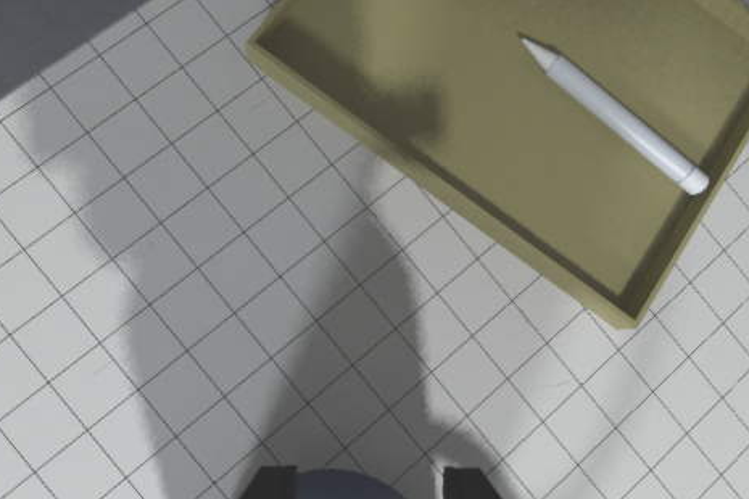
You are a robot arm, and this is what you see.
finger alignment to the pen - Right: 9.4 cm and up: 5.9 cm
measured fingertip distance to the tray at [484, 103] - 15.3 cm
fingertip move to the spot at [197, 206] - Left: 5.7 cm, up: 3.3 cm and forward: 10.4 cm
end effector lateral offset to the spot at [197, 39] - Left: 5.8 cm
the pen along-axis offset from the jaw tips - 12.7 cm
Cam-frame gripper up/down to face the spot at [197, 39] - Up
